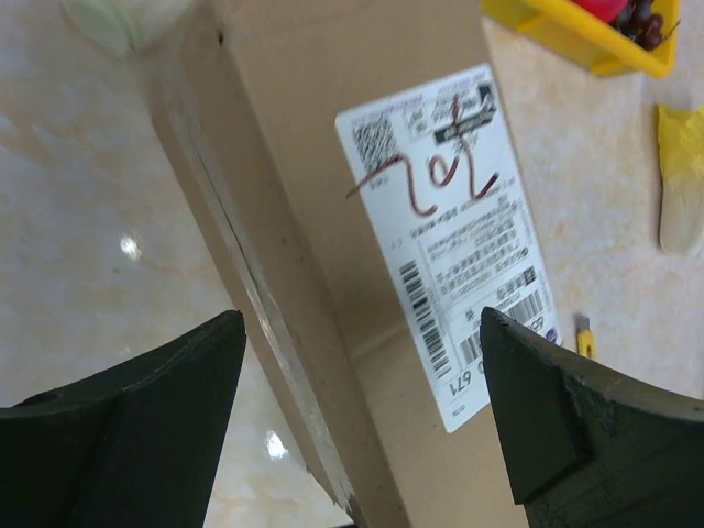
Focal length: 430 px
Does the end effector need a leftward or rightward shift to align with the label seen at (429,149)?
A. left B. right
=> B
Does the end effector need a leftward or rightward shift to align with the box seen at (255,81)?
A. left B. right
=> A
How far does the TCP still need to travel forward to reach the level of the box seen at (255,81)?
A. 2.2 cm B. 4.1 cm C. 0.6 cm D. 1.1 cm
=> B
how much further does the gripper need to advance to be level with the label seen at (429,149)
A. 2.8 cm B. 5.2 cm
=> B
